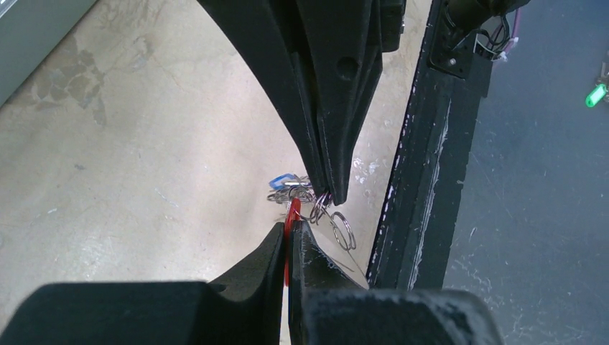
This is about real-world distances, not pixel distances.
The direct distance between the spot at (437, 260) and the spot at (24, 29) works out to 54.1 cm.
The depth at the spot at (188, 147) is 37.7 cm.
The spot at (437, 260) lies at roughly 43.3 cm from the camera.
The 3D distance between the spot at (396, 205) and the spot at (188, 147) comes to 28.6 cm.
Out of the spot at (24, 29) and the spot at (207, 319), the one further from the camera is the spot at (24, 29).
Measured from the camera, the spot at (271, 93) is 11.9 cm away.
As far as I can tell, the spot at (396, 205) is 43.3 cm from the camera.
